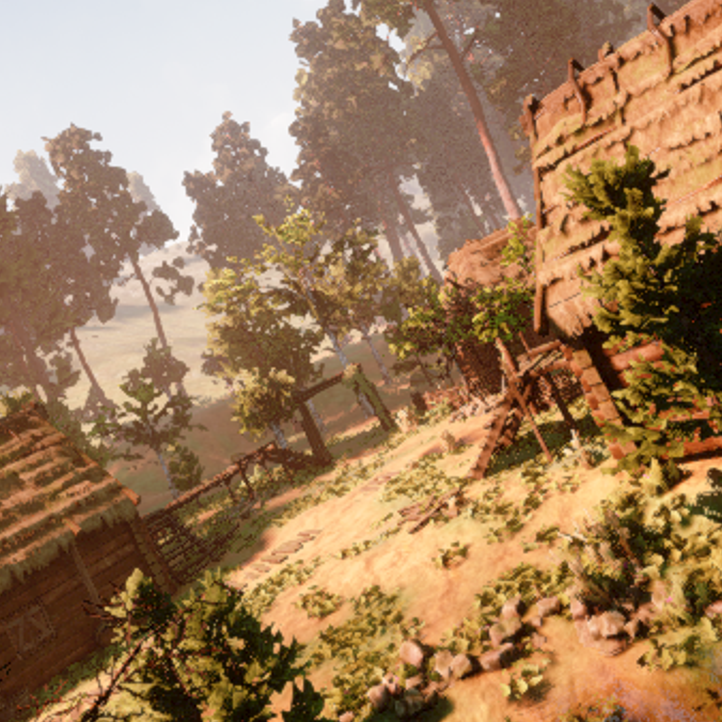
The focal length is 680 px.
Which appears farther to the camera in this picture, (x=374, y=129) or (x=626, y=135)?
(x=374, y=129)

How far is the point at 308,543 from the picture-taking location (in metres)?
20.8

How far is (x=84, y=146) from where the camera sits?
6635cm

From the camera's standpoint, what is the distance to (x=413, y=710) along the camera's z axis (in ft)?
35.8

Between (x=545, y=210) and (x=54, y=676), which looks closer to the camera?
(x=545, y=210)

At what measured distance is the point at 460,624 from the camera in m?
12.7

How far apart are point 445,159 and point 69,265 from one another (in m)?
41.8

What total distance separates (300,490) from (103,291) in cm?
4549

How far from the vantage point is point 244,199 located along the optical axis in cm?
7784

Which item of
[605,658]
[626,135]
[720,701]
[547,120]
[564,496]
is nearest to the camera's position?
[720,701]

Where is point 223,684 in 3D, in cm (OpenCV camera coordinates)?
(-165, 381, 843)

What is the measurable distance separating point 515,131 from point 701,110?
174 ft

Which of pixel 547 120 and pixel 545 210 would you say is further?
pixel 547 120

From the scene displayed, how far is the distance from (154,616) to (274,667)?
2.79 metres

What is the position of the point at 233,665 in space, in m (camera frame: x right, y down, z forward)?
(-1.64, 3.85, 9.06)

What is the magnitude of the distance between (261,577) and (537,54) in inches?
2270

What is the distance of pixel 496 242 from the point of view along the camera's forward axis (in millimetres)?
31126

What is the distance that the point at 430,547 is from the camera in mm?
15782

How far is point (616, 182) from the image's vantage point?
9.78 meters

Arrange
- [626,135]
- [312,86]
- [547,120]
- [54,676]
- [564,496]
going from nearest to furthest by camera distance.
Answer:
[626,135]
[564,496]
[547,120]
[54,676]
[312,86]

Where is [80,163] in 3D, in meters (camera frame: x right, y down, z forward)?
(-27.03, -19.11, 63.46)

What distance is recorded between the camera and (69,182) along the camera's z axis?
65097 mm

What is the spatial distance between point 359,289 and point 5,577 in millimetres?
27241
